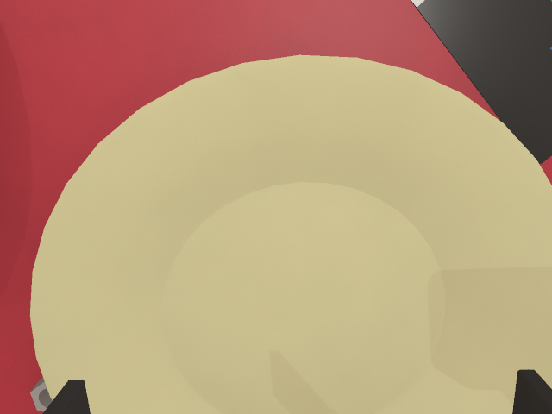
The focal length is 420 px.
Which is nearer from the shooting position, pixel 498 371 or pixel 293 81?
pixel 293 81

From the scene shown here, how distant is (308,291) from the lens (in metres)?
0.175

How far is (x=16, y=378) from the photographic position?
0.620 ft

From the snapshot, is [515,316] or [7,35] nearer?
[7,35]

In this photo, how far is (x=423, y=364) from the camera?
0.613 ft

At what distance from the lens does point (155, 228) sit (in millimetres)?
161

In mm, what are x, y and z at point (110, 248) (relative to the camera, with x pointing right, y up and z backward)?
(-62, -16, -158)

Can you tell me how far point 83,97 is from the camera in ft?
0.507

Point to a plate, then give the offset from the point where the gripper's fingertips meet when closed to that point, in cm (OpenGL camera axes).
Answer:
[305,252], offset (0.7, 2.6, -8.1)

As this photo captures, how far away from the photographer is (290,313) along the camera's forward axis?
17.8cm

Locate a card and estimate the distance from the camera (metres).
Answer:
(542, 61), 0.154 metres

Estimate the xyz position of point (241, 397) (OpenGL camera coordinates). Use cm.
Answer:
(-1.6, -8.6, -19.0)

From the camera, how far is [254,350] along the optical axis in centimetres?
18.3

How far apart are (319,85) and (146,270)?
97 millimetres

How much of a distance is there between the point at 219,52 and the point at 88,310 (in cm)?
11.1

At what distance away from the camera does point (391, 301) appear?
177 millimetres

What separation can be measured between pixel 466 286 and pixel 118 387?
0.151 meters

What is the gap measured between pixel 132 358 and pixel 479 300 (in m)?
0.147
